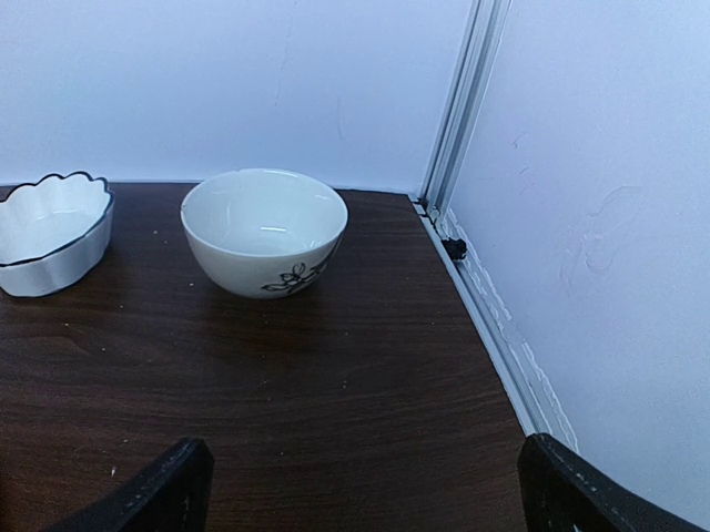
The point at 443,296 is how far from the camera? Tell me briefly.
The camera is separated from the point at 443,296 by 31.5 centimeters.
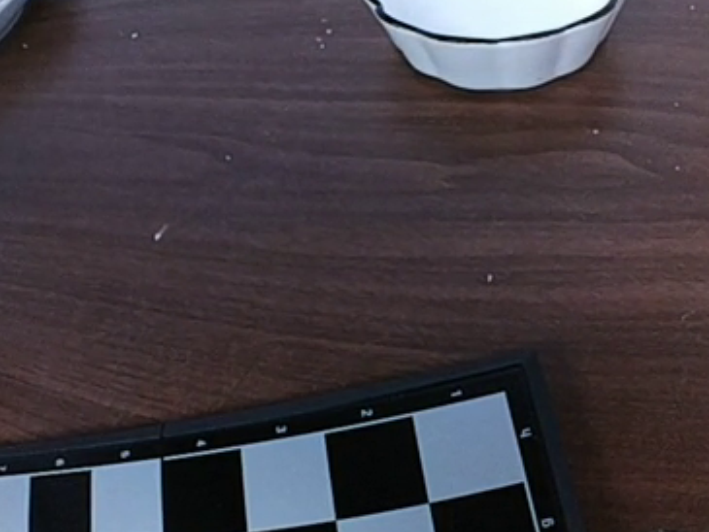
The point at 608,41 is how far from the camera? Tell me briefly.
The camera is separated from the point at 608,41 by 31.6 centimeters.
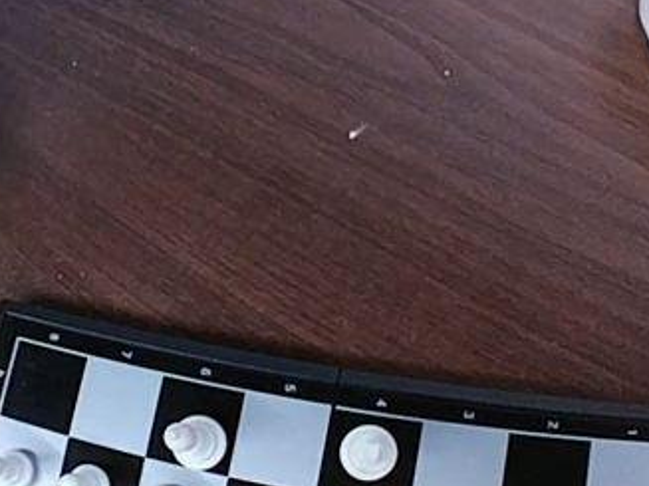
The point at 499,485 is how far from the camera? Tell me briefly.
The camera is separated from the point at 499,485 by 22.4 centimeters.
